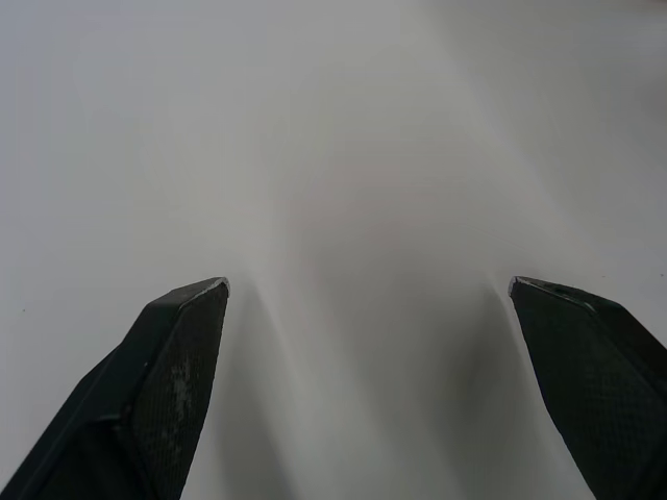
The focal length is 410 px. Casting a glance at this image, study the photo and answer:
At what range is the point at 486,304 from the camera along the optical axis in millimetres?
117

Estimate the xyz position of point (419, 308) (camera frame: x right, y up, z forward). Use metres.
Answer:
(0.024, -0.017, 0.120)

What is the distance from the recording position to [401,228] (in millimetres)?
129

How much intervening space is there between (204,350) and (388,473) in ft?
0.194

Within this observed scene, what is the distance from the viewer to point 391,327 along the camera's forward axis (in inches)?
4.68

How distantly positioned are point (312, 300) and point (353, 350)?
1.9 cm

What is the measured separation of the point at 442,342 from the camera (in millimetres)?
115

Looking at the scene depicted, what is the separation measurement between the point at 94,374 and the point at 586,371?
81 millimetres

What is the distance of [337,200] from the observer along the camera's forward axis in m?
0.134

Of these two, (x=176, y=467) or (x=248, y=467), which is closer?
(x=176, y=467)

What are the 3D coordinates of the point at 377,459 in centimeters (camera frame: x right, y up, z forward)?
(1.0, -5.5, 10.7)

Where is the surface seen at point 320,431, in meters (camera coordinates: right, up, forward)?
(-0.005, -0.049, 0.111)

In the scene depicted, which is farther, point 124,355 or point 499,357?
point 499,357

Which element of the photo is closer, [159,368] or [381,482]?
[159,368]

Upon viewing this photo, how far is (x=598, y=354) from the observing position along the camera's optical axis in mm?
68

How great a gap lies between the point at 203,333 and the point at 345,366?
1.87 inches

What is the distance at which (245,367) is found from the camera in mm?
119

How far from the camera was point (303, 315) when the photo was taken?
123mm

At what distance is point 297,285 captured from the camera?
0.126 metres

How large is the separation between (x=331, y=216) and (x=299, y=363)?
0.047 m

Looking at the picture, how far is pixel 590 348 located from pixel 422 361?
0.050 m
